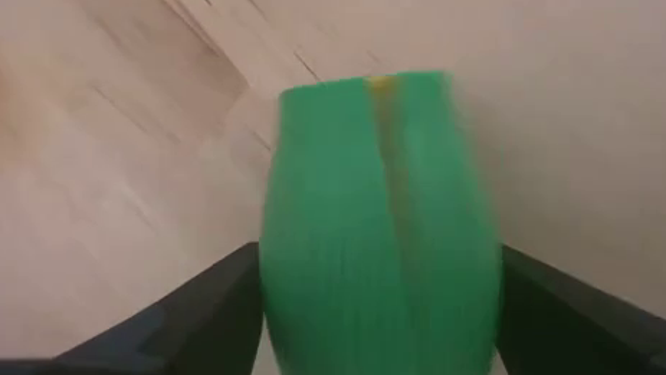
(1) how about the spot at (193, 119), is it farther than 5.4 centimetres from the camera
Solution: Yes.
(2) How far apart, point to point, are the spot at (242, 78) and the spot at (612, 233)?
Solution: 10.2 centimetres.
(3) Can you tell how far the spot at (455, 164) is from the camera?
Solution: 8.6 centimetres.
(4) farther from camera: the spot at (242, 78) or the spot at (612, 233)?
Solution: The spot at (242, 78).
